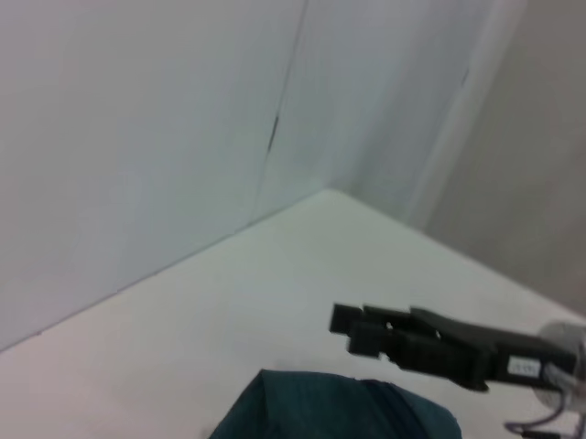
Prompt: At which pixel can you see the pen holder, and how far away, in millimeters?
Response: I don't see the pen holder anywhere in the frame.

Prompt: is there a pale panelled wall here
(Y/N)
Response: Y.

